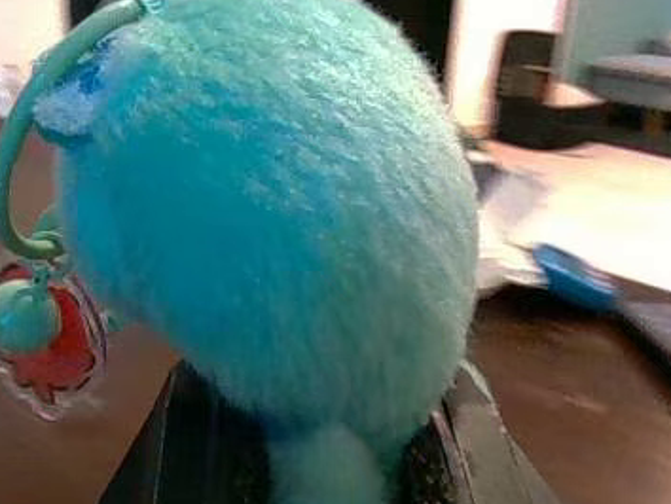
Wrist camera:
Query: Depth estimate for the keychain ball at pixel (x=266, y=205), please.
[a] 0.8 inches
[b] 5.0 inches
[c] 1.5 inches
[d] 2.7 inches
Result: d
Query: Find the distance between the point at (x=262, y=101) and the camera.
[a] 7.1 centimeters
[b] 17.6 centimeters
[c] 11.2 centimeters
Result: a
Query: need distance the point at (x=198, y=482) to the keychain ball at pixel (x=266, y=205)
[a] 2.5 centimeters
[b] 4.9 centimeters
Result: a
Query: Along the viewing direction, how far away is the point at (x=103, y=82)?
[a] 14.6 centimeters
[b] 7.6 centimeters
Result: b
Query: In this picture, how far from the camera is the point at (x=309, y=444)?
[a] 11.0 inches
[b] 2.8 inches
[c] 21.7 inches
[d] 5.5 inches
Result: b
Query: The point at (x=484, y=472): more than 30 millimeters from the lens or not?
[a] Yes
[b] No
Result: a
